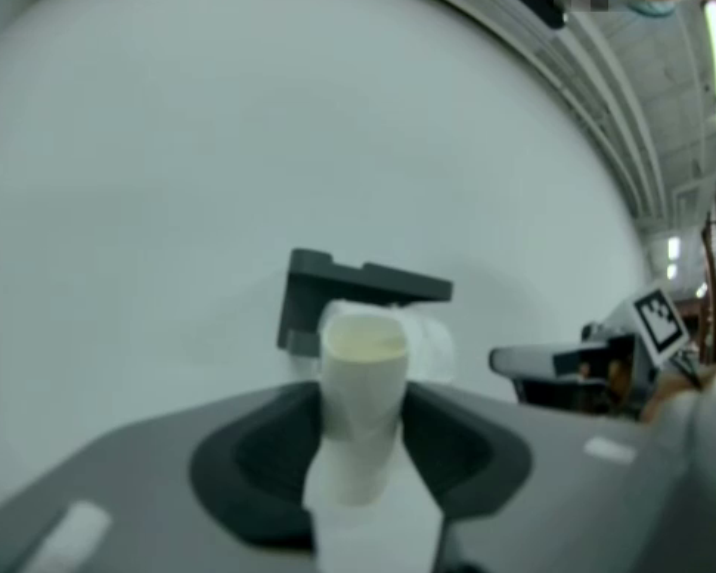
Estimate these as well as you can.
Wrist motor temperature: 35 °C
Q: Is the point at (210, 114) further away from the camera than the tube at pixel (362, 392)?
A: yep
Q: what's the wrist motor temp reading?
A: 35 °C
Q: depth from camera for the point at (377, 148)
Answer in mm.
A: about 316 mm
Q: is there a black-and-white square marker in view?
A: Yes, there's one on the right side of the frame.
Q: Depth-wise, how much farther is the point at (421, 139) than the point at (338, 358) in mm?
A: about 269 mm
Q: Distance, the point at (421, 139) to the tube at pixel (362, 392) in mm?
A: about 424 mm
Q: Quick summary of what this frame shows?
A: A dark two-fingered gripper holds a pale cylinder in front of a white wall with a dark grey bracket on it, and another device with a black-and-white marker is off to the right.
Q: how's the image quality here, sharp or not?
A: It's fairly soft and blurry, especially up close near the gripper.
